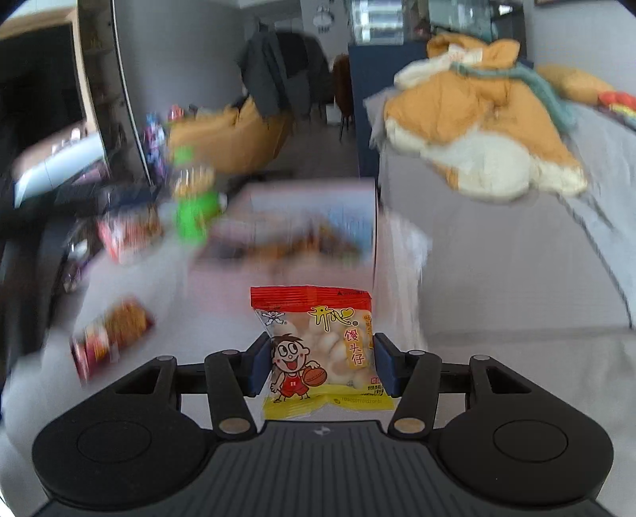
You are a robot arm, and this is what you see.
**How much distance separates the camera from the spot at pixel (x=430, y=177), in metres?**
0.753m

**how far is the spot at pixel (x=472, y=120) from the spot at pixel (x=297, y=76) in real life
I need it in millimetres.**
878mm

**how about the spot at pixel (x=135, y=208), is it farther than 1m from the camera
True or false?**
False

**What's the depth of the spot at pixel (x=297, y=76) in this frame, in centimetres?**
119.2cm

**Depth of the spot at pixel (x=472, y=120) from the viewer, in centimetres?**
71.3cm

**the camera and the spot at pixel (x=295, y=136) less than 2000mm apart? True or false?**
False

